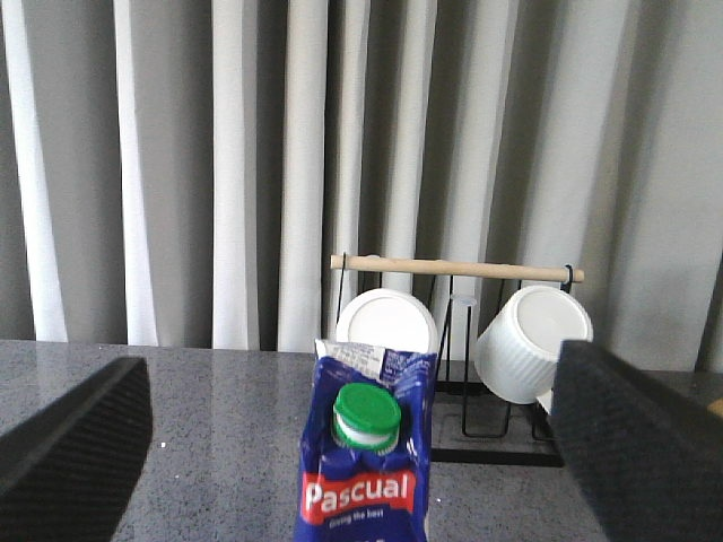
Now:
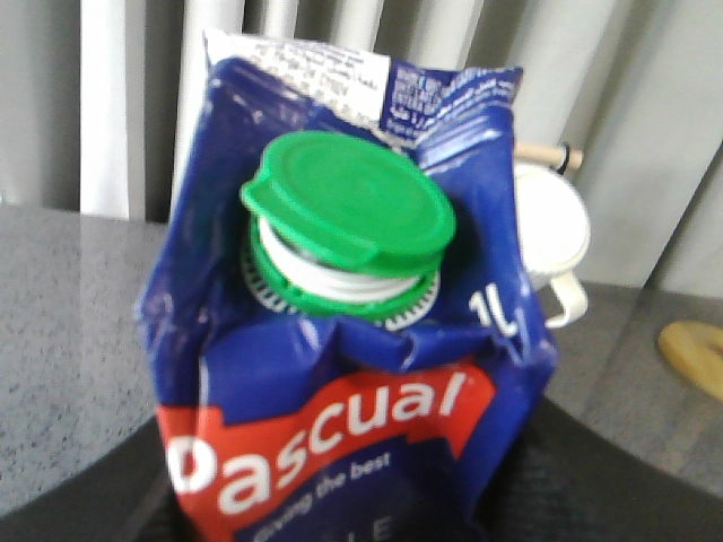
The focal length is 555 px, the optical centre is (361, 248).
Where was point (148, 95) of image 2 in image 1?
[261, 256]
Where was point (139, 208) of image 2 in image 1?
[255, 341]
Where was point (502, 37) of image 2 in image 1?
[521, 184]
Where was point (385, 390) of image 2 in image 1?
moved
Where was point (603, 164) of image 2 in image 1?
[627, 270]
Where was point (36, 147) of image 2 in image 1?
[184, 302]
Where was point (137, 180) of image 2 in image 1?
[254, 319]
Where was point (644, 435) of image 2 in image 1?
hidden
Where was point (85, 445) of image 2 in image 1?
[240, 509]
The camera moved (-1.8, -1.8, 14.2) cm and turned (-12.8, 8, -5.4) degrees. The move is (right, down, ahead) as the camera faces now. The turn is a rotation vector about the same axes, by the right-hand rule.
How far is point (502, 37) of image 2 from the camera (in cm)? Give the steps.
Match in image 1: (521, 184)
Lens distortion: small
With the camera's turn undone = (521, 184) rotated by (12.8, -8, 5.4) degrees = (457, 69)
Disparity in x = 457 − 502 = -45 px
Pixels from centre = 457 − 361 = 96 px
Depth = (focal length × move right − pixels from centre × move ahead) / disparity = (555 × (-1.8) − 96 × 14.2) / (-45) = (-999 − 1363.2) / (-45) = -2362.2 / (-45) = 52.5 cm
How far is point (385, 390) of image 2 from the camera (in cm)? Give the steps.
Match in image 1: it moved, so can't triangulate
Estimated depth ≈ 7.6 cm
